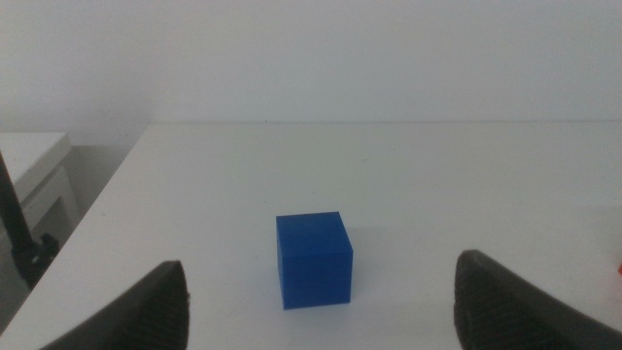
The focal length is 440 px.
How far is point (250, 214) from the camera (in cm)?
44.4
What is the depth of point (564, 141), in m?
0.59
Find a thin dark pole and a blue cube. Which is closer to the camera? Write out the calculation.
Thin dark pole: pixel (26, 243), depth ≈ 42.5 cm
Blue cube: pixel (314, 248), depth ≈ 31.2 cm
Depths: 31.2 < 42.5
Answer: blue cube
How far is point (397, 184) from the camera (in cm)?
49.5
